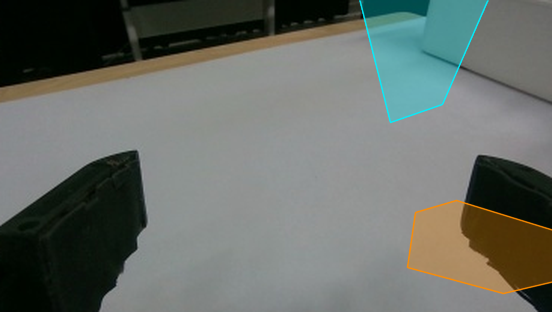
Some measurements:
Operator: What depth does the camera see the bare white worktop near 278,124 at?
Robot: 31.7 cm
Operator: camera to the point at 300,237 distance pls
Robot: 21.2 cm
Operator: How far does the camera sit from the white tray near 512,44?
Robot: 36.5 cm
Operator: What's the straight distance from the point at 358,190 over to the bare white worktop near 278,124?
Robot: 10.8 cm
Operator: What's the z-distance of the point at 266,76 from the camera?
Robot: 40.2 cm
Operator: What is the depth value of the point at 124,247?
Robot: 7.8 cm
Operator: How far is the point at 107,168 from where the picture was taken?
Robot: 7.7 cm
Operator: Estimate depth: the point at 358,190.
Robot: 24.7 cm
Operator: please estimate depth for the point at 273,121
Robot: 32.1 cm
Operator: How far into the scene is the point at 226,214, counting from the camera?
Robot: 22.7 cm
